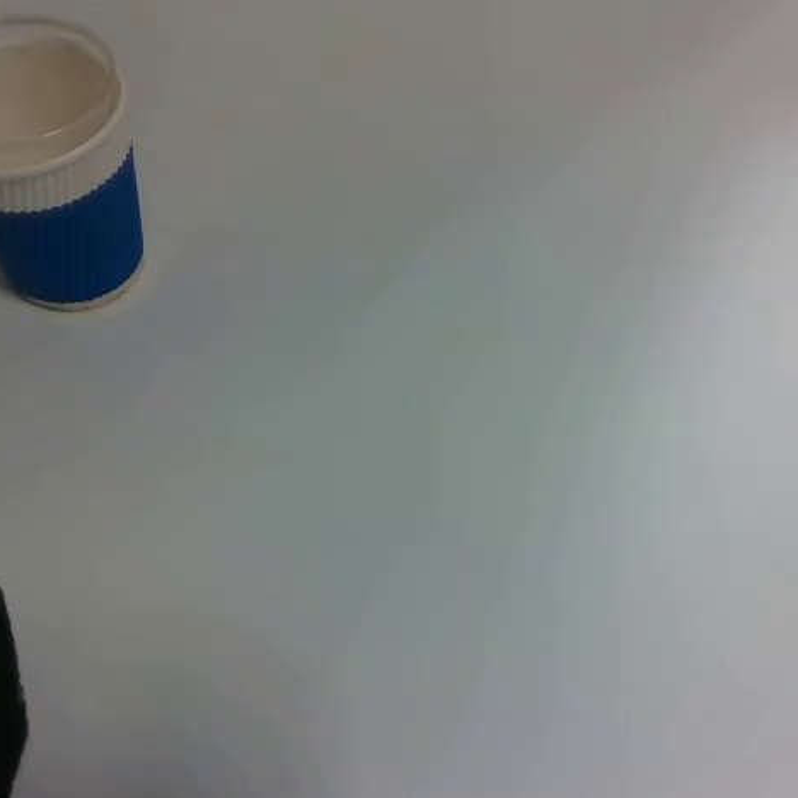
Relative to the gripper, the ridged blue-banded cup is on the left.
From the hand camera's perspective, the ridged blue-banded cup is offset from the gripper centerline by 0.036 m up.
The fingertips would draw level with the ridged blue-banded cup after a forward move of 0.301 m.
